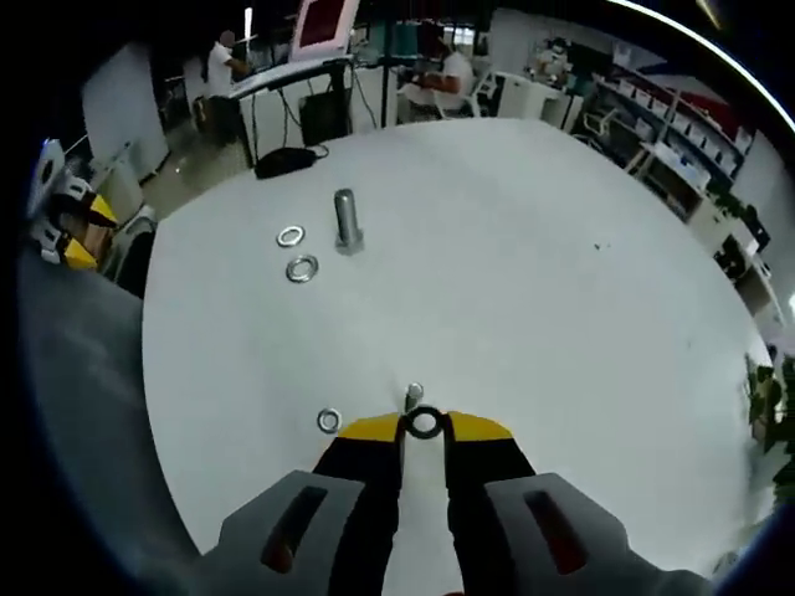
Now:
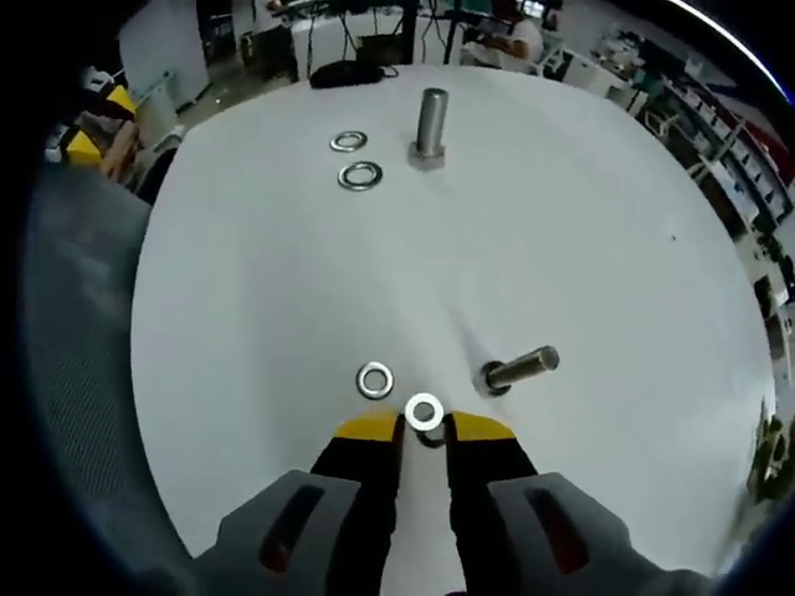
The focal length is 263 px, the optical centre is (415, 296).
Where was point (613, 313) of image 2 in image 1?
[522, 339]
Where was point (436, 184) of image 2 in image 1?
[362, 263]
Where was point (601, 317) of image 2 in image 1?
[509, 345]
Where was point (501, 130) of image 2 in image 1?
[416, 196]
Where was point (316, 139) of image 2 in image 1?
[264, 235]
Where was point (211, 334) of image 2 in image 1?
[213, 403]
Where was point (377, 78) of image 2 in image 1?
[310, 162]
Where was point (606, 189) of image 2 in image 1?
[519, 224]
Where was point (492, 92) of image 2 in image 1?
[412, 153]
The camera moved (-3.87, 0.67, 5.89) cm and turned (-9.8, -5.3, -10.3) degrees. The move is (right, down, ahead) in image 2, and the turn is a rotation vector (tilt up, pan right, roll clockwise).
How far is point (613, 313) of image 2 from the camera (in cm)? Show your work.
Same point in image 1: (522, 339)
Lens distortion: too large to triangulate
Depth by eye ~ 15.9 cm
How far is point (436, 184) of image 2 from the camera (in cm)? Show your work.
Same point in image 1: (362, 263)
Lens distortion: too large to triangulate
Depth by eye ~ 19.3 cm
